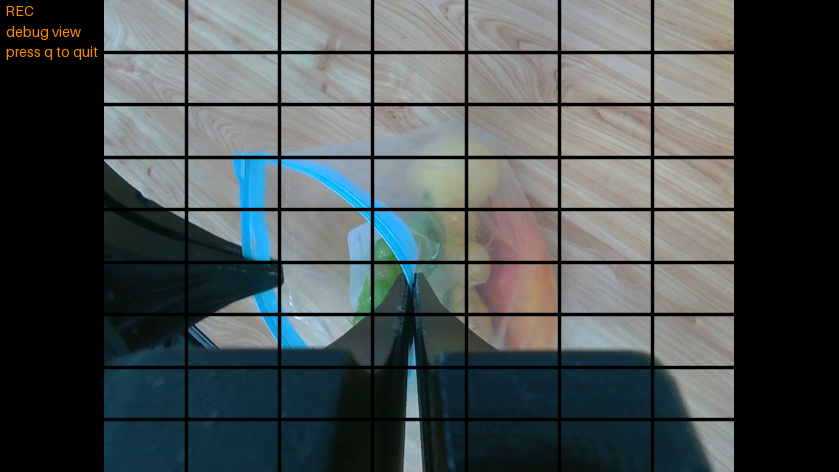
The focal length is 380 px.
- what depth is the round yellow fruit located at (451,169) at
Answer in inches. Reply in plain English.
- I'd estimate 11.4 inches.
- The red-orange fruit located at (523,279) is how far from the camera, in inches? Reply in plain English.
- Close to 11.0 inches.
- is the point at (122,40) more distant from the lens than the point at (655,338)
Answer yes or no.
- yes
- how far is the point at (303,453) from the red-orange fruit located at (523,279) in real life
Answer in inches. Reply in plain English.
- Around 10.5 inches.
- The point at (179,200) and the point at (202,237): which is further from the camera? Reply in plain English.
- The point at (179,200), it's more distant.
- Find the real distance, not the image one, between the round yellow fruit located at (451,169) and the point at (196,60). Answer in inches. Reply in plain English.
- Straight line: 11.8 inches.
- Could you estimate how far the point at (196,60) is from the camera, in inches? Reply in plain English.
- The point at (196,60) sits about 15.2 inches away.
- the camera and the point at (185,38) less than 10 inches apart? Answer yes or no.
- no
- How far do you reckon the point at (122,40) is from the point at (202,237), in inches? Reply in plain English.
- About 14.9 inches, straight-line.
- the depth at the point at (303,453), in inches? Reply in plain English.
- That's 1.2 inches.
